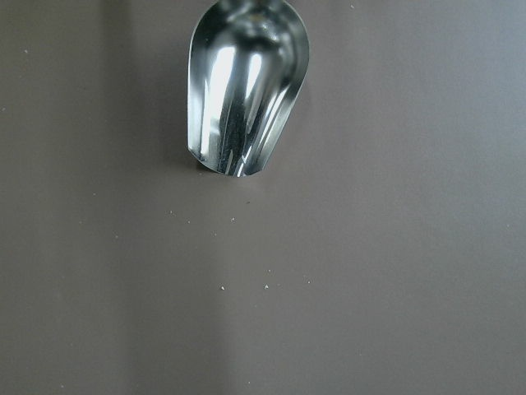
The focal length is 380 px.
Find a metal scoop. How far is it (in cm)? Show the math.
Position in the image: (245, 90)
Edge pixels: (188, 86), (300, 89)
Size in pixels = √((300 - 188)² + (89 - 86)²) = 112 px
True size ≈ 9.2 cm
Depth = focal length × true size / size in pixels = 380 × 9.2 / 112 = 31.2 cm
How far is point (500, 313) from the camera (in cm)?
33.4
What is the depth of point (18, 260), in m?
0.34
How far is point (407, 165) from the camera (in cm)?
33.7
